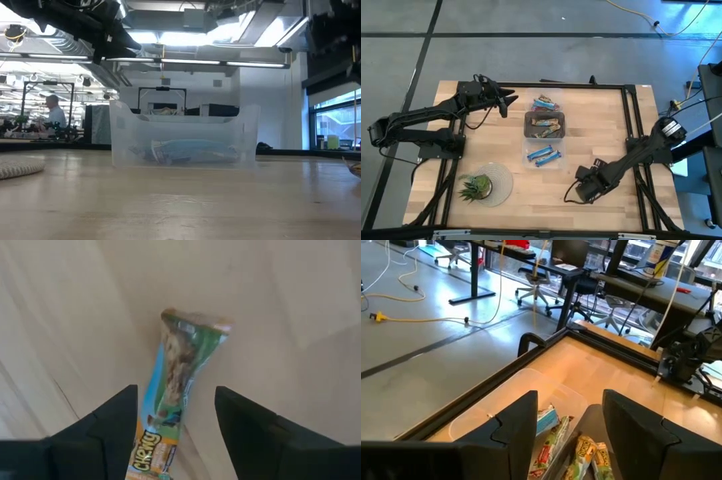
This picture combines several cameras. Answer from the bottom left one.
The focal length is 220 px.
am I lined up on the loose granola bar at (173, 393) to within 1.5 in -> yes
How far does the hand have to reach forward to get level with the loose granola bar at (173, 393)? No need to be exact. -> 1 in
